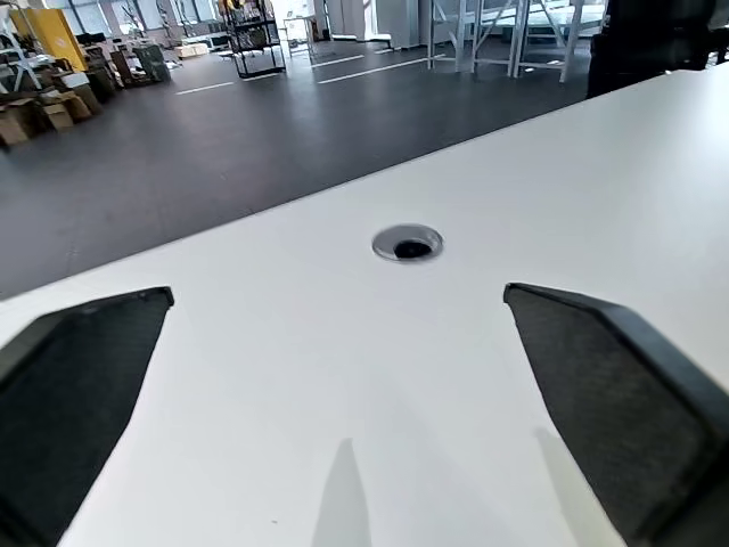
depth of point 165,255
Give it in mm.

~365 mm

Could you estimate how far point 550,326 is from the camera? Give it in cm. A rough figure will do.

~8 cm

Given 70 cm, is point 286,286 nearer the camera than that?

Yep

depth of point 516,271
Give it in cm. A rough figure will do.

~28 cm

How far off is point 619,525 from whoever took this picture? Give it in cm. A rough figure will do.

~6 cm

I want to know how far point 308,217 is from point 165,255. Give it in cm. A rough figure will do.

~16 cm

